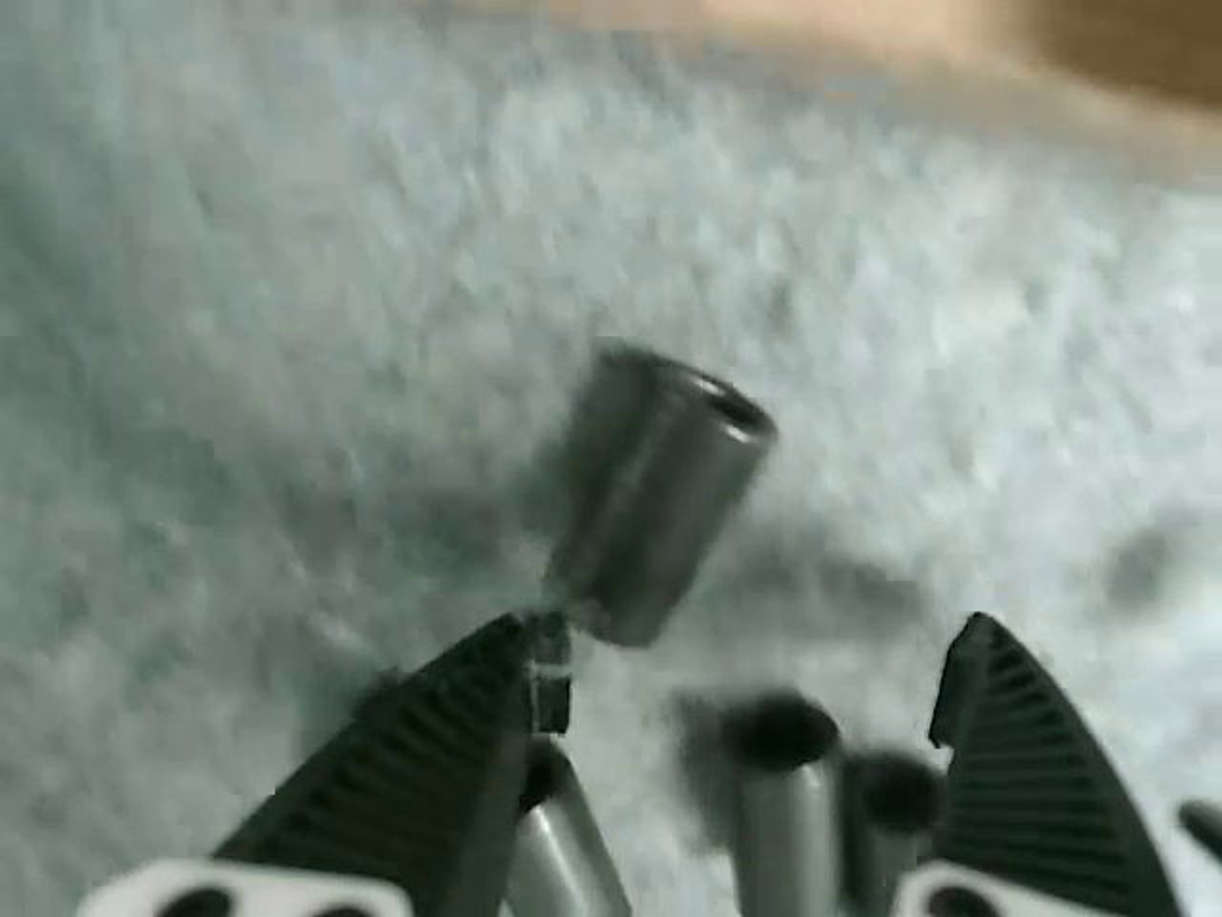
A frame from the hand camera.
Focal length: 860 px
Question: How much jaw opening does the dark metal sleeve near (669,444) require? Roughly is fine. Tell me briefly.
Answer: The real-world width of the dark metal sleeve near (669,444) is close to 2 cm.

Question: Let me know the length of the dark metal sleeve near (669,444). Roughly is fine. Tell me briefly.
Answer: The longest side of the dark metal sleeve near (669,444) is approximately 4 cm.

